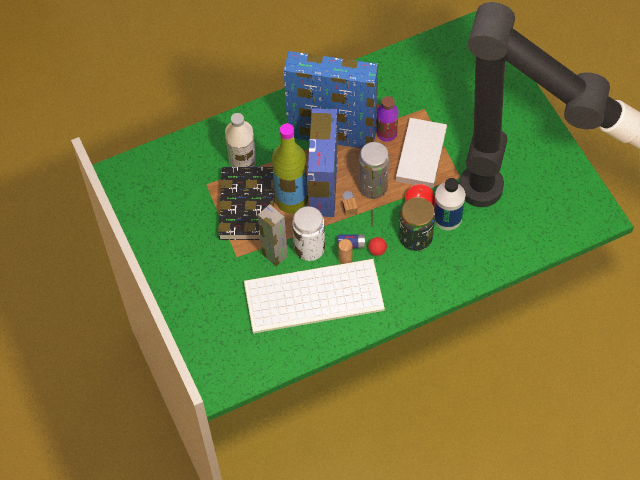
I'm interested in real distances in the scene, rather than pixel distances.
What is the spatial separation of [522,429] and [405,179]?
1.046 meters

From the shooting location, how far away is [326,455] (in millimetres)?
3974

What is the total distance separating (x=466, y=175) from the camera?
3.289 meters

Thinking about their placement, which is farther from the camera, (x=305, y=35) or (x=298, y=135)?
(x=305, y=35)

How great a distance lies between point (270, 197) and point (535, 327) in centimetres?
120.9

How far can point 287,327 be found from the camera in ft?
10.316

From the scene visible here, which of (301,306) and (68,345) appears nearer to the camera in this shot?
(301,306)

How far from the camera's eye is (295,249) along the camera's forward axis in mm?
3214

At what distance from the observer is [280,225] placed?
3.087 metres

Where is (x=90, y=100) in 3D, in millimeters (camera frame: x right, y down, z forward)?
(-750, -456, 4577)

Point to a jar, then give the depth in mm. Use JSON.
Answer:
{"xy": [373, 170], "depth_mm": 3185}

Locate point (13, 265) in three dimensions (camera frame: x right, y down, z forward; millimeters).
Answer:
(-939, 78, 4288)

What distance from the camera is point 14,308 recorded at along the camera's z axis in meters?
4.217

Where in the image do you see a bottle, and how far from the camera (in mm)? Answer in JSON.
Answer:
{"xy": [240, 142], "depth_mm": 3233}

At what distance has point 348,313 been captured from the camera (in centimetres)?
314.6

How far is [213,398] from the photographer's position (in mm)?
3068

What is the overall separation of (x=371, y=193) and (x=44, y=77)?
1752 mm

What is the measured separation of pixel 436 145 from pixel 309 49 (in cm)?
141.5
